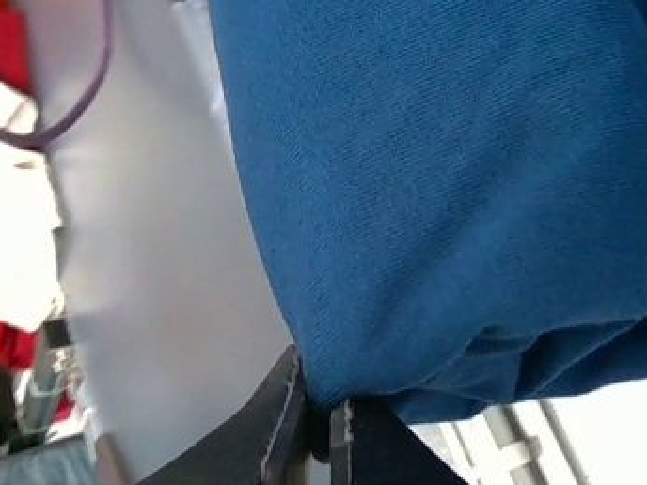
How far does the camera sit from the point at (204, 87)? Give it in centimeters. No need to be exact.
40 centimeters
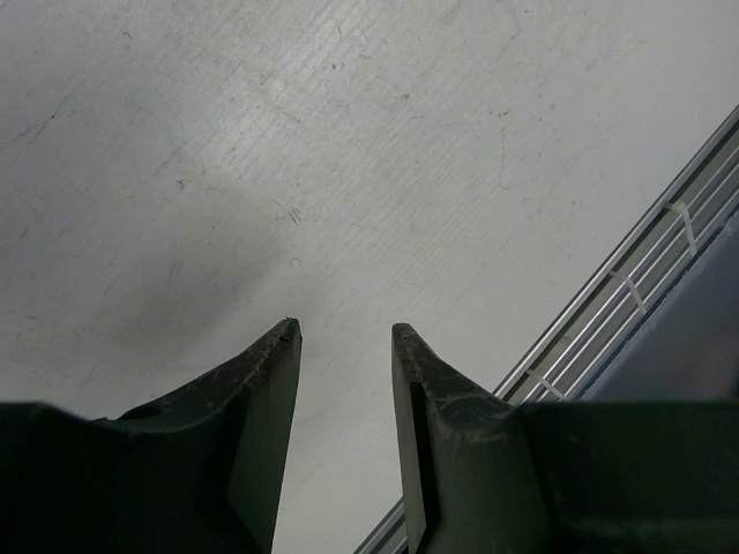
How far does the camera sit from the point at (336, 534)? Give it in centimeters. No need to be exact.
30 centimeters
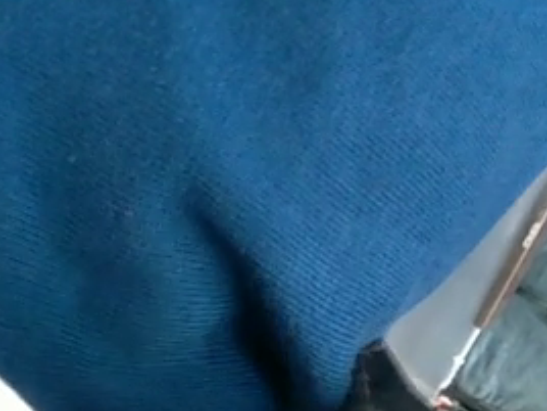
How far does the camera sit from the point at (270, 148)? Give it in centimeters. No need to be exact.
10 centimeters
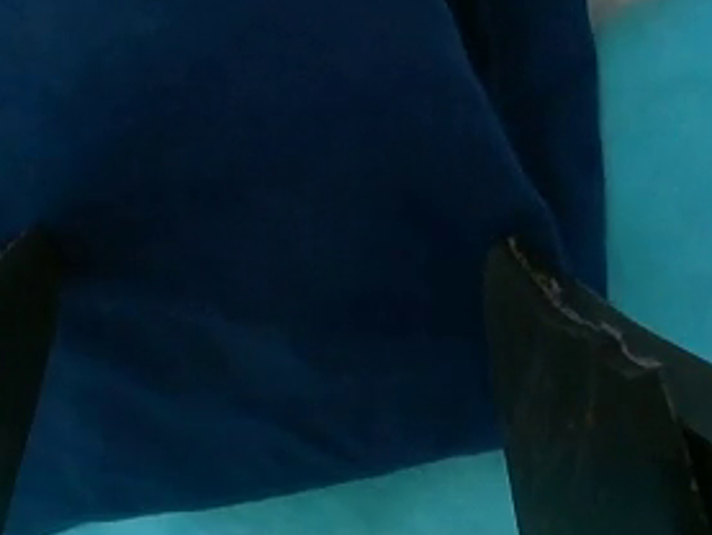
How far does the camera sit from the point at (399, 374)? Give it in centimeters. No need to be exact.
17 centimeters
